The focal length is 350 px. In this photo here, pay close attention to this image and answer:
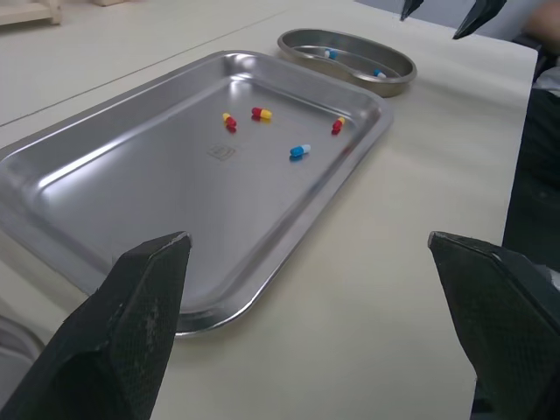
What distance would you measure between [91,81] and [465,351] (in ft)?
1.279

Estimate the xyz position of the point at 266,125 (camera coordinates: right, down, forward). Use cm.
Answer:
(-1.6, -7.9, 32.4)

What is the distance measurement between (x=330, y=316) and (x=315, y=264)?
36mm

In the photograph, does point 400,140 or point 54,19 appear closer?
point 400,140

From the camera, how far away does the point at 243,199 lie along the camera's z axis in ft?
0.824

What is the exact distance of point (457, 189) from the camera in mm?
295

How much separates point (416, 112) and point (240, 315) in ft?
1.022

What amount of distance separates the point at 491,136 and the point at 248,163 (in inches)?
10.51

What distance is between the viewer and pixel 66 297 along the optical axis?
0.175 meters

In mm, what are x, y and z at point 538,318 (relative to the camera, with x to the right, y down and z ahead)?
(45, 19, 61)

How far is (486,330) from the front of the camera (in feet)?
0.247

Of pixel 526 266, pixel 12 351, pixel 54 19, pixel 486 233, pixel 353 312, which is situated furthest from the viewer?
pixel 54 19

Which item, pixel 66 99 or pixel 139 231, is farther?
pixel 66 99

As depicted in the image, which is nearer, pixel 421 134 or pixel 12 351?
pixel 12 351

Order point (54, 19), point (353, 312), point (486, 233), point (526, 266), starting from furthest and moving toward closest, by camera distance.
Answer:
point (54, 19) > point (486, 233) > point (353, 312) > point (526, 266)

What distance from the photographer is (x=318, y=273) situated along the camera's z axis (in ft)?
0.712

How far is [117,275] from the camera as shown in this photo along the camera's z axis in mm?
70

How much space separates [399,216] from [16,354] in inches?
9.58

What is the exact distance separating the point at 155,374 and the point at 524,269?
0.079 metres

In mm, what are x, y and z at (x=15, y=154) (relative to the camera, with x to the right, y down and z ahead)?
(-175, -36, 222)

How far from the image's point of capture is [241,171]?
0.274 m

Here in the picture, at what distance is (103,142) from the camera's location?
0.271m

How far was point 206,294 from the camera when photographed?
0.194 m
